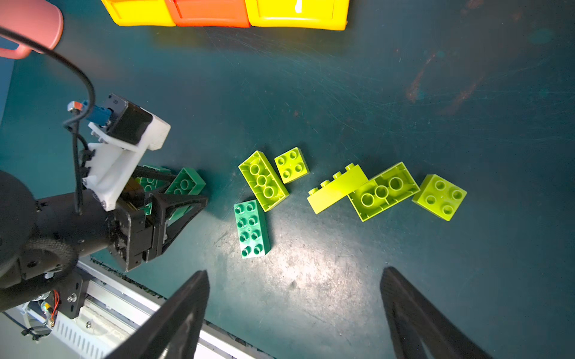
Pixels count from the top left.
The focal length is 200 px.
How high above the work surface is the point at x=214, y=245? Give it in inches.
About 0.0 inches
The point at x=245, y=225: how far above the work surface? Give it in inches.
About 0.7 inches
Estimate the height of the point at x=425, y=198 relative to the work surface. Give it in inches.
About 0.9 inches
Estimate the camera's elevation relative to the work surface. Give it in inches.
About 10.0 inches
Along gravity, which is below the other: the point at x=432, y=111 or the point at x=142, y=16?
The point at x=432, y=111
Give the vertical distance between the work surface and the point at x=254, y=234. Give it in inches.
About 0.7 inches
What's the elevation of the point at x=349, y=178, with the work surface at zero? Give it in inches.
About 1.3 inches
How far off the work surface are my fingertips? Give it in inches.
About 6.2 inches
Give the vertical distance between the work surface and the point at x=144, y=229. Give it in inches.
About 3.7 inches
